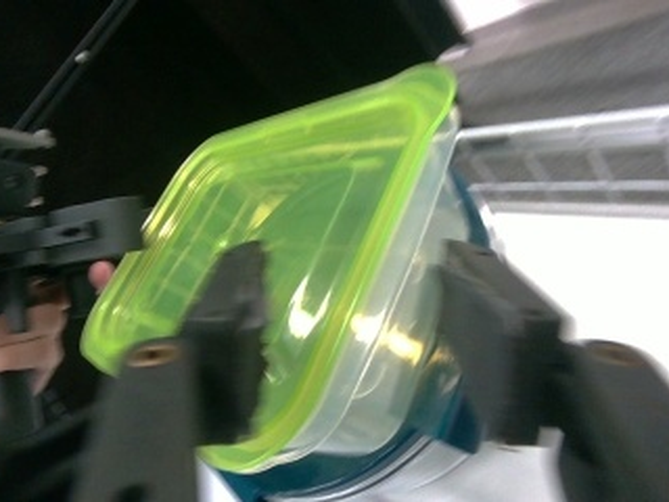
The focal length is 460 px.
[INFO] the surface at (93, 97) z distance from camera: 1.07 m
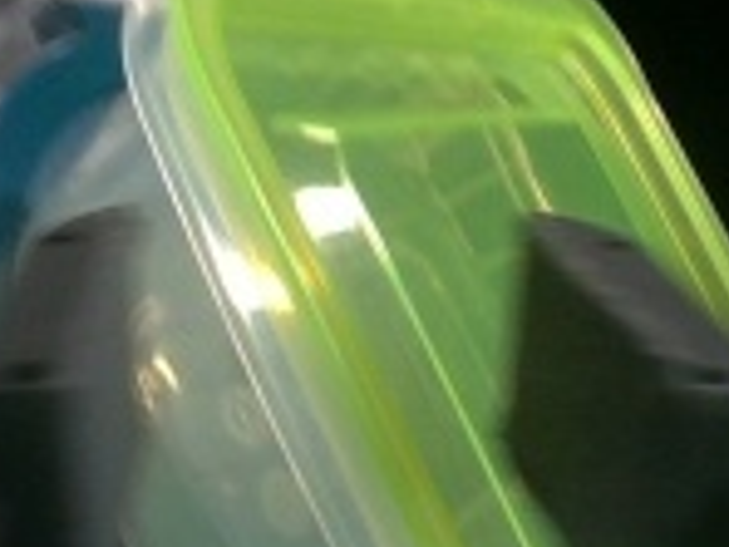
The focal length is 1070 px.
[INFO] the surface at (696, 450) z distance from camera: 0.09 m
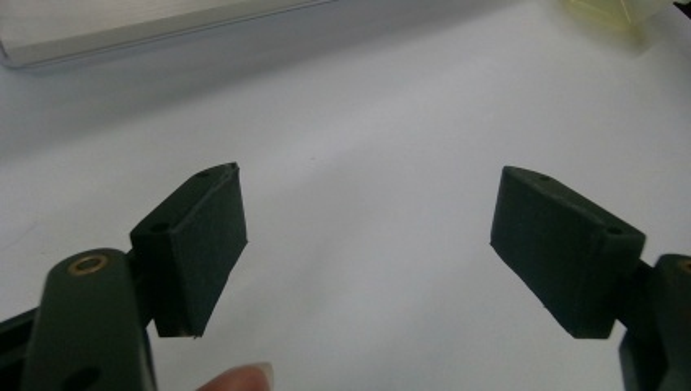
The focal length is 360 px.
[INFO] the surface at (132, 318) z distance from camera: 0.06 m
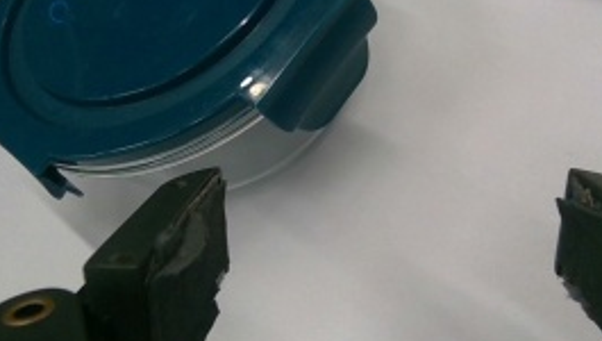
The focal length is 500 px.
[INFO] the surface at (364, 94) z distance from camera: 0.21 m
